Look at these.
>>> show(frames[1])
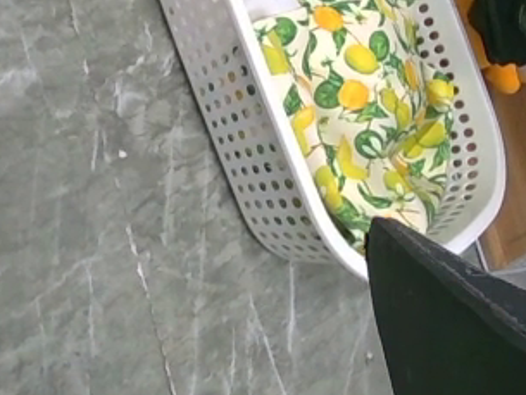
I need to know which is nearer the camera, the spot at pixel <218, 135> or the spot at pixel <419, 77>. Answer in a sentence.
Between the spot at pixel <218, 135> and the spot at pixel <419, 77>, the one that comes first in depth is the spot at pixel <218, 135>.
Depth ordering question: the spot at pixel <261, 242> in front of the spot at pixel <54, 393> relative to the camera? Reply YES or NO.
NO.
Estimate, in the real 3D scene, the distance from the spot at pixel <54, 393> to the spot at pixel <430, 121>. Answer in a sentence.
Between the spot at pixel <54, 393> and the spot at pixel <430, 121>, the distance is 0.347 metres.
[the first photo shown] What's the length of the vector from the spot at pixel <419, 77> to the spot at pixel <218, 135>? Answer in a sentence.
The distance of the spot at pixel <419, 77> from the spot at pixel <218, 135> is about 0.164 metres.
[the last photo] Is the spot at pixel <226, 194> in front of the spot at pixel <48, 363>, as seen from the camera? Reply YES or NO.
NO.
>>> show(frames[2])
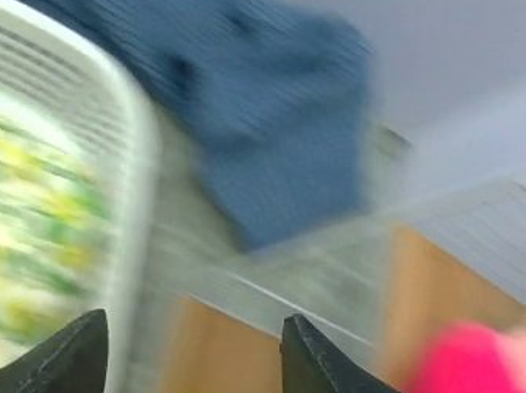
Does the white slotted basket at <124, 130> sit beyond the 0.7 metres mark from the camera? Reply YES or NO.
NO.
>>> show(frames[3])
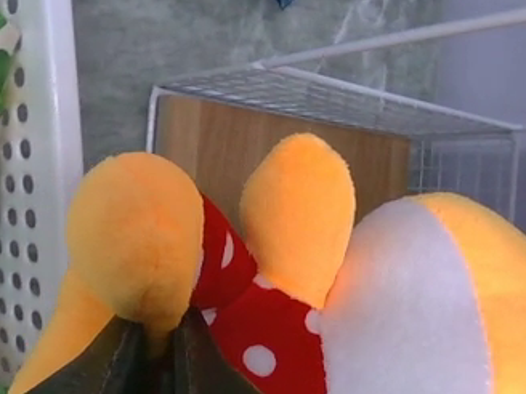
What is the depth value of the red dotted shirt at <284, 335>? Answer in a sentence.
The estimated depth of the red dotted shirt at <284, 335> from the camera is 0.144 metres.
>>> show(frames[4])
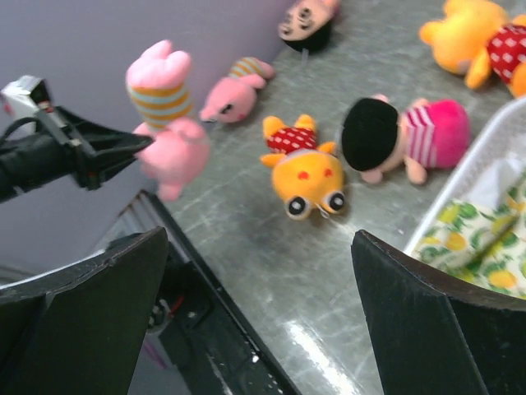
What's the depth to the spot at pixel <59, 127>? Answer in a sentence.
The z-distance from the camera to the spot at pixel <59, 127> is 0.364 metres.
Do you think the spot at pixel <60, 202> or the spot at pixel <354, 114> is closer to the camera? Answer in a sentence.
The nearer to the camera, of the spot at pixel <60, 202> and the spot at pixel <354, 114>, is the spot at pixel <354, 114>.
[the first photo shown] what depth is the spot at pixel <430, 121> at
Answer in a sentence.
The spot at pixel <430, 121> has a depth from the camera of 0.540 metres.
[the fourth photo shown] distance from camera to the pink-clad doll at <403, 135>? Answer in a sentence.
The pink-clad doll at <403, 135> appears at a camera distance of 0.450 metres.
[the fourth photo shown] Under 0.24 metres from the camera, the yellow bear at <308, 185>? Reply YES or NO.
NO.
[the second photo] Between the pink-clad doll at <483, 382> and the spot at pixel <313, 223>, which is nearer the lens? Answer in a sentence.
From the camera's viewpoint, the closer of the spot at pixel <313, 223> and the pink-clad doll at <483, 382> is the pink-clad doll at <483, 382>.
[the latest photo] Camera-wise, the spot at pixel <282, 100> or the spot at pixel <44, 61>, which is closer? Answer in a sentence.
Of the spot at pixel <44, 61> and the spot at pixel <282, 100>, the one nearer the lens is the spot at pixel <44, 61>.
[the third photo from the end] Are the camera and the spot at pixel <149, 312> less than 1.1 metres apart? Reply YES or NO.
YES.
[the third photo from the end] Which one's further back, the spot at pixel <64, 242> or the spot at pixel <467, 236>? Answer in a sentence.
When the spot at pixel <64, 242> and the spot at pixel <467, 236> are compared by camera distance, the farther is the spot at pixel <467, 236>.
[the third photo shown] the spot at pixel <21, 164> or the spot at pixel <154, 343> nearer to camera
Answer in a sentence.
Between the spot at pixel <154, 343> and the spot at pixel <21, 164>, the nearer to the camera turns out to be the spot at pixel <154, 343>.
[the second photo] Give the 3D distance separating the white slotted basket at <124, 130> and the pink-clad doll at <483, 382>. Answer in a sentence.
A string stretched from the white slotted basket at <124, 130> to the pink-clad doll at <483, 382> would measure 0.303 metres.
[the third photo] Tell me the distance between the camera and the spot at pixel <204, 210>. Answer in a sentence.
The estimated depth of the spot at pixel <204, 210> from the camera is 0.131 metres.
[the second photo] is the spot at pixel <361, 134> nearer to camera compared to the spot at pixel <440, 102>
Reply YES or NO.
YES.
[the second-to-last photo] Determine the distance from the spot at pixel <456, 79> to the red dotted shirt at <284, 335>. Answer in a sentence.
The red dotted shirt at <284, 335> lies at a distance from the spot at pixel <456, 79> of about 0.377 metres.
